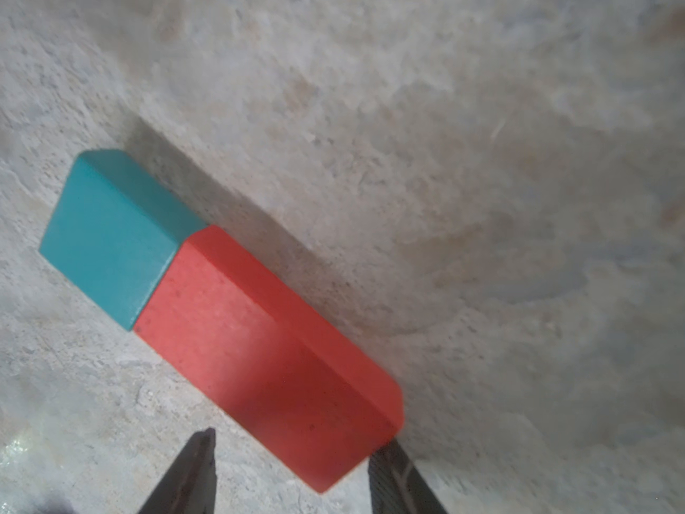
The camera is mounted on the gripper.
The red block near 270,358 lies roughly 3.0 centimetres from the fingertips.
